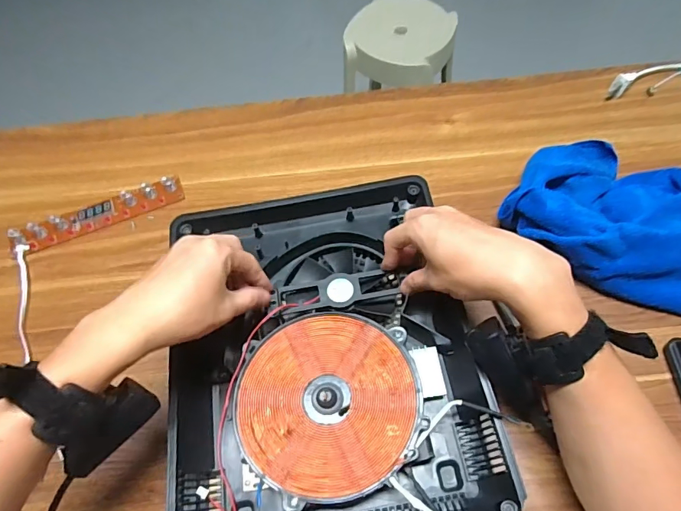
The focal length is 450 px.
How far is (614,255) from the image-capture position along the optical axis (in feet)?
1.349

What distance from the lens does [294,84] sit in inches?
86.92

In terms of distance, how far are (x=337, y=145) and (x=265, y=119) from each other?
0.363 ft

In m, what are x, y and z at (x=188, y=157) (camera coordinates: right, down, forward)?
(-0.196, -0.124, 0.601)

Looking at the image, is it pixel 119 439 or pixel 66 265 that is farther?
pixel 66 265

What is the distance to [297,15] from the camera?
2.179m

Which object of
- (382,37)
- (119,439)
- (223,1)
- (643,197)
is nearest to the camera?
(119,439)

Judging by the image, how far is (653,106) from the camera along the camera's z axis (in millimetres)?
587

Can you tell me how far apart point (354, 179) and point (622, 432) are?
0.383 m

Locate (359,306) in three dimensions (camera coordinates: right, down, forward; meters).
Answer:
(0.019, 0.050, 0.431)

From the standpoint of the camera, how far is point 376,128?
1.965ft

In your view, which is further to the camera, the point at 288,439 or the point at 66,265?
the point at 66,265

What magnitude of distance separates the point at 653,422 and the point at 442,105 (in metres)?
0.458

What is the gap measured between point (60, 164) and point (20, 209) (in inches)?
3.06

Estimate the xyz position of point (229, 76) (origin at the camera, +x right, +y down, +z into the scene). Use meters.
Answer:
(-0.538, -0.871, 2.303)

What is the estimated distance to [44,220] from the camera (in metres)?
0.549

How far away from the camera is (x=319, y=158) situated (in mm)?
580

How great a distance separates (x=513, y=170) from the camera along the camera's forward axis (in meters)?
0.541

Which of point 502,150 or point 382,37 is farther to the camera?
point 382,37

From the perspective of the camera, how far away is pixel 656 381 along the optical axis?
402 mm

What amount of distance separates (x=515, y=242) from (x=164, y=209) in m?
0.419

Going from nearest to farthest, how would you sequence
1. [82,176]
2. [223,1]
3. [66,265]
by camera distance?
[66,265], [82,176], [223,1]

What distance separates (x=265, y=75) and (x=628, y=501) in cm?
229.6
